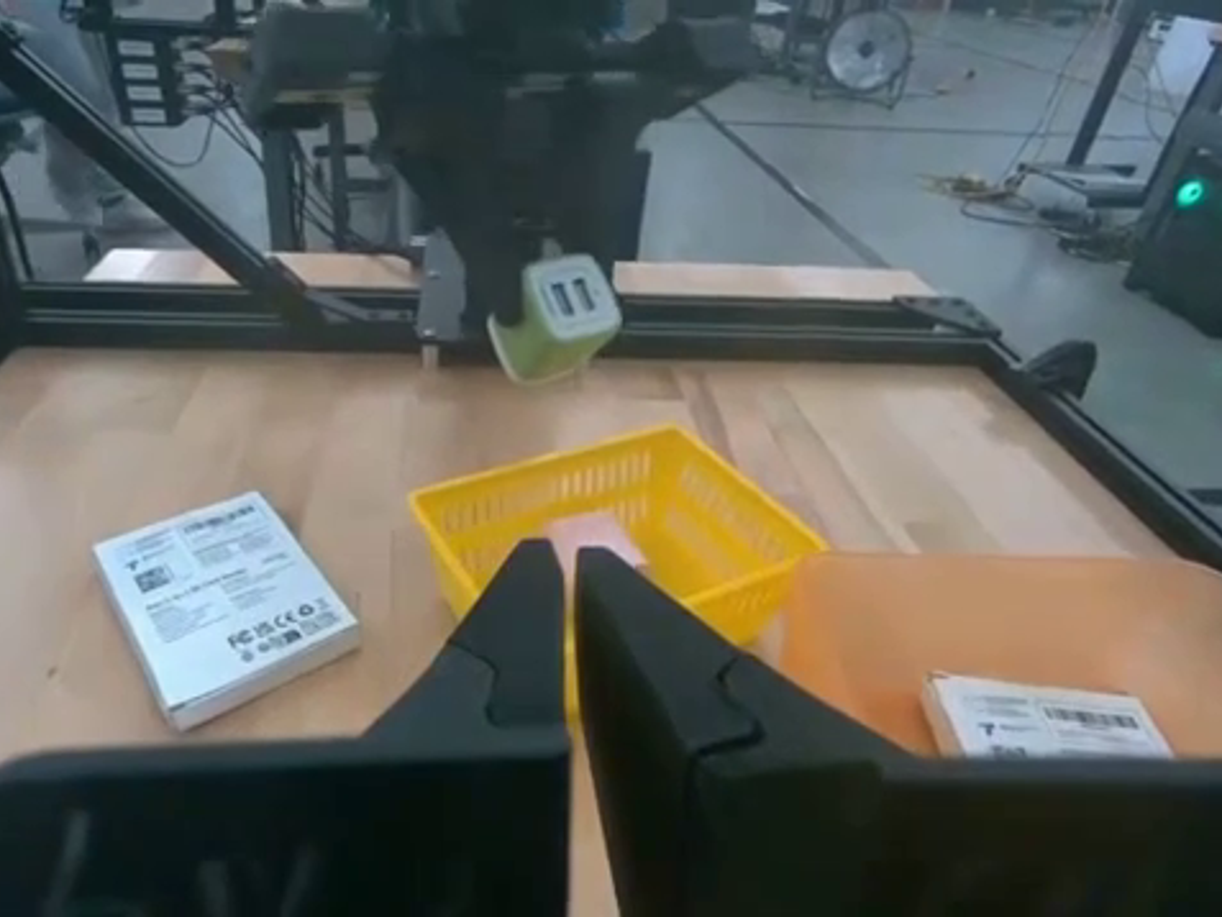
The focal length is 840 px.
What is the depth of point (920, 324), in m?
0.66
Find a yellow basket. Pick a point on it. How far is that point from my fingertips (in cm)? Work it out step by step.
Where the fingertips would meet: at (589, 600), depth ≈ 10.9 cm
Yellow basket: at (713, 534), depth ≈ 41.1 cm
Forward = object depth - fingertip depth = 41.1 - 10.9 = 30.2 cm
Right of the fingertips ≈ 9.1 cm
Down from the fingertips ≈ 1.9 cm
Straight-line distance = √(forward² + right² + down²) = √(30.2² + 9.1² + 1.9²) = 31.6 cm
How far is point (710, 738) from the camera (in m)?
0.06
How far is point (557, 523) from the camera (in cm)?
40.9
